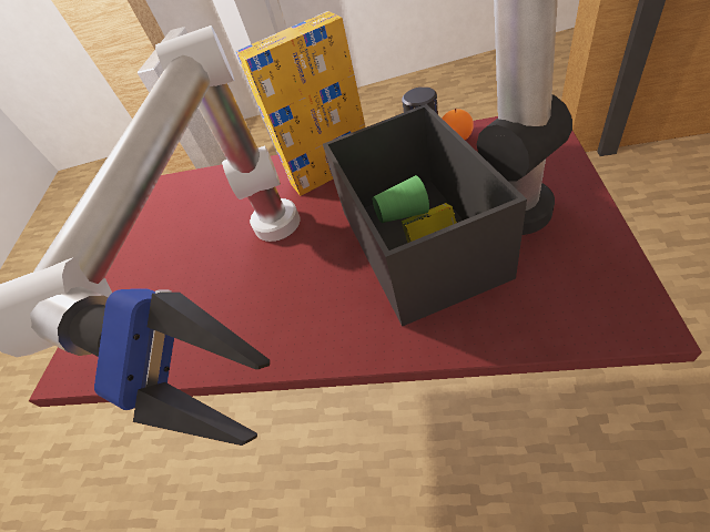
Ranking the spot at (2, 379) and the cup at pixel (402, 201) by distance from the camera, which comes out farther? the spot at (2, 379)
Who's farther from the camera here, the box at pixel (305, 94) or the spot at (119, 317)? the box at pixel (305, 94)
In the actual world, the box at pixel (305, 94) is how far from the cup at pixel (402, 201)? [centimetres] 30.5 centimetres
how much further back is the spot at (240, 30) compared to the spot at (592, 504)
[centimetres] 96.8 centimetres
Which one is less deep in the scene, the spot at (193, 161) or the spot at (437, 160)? the spot at (437, 160)
